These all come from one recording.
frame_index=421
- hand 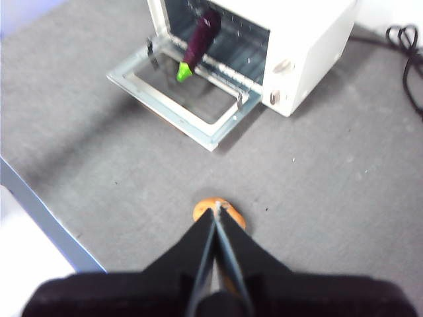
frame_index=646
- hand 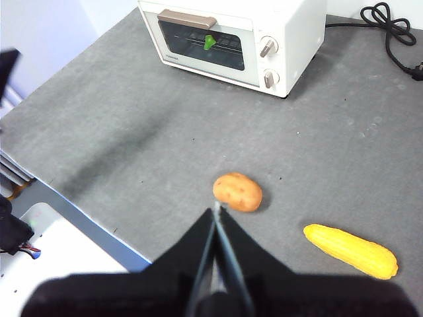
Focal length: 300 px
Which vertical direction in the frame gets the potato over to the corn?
Down
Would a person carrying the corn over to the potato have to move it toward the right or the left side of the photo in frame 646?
Left
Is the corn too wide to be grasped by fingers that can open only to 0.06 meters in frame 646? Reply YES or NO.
NO
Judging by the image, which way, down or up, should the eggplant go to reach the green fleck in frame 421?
Down
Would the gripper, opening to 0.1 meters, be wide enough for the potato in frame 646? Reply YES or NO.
YES
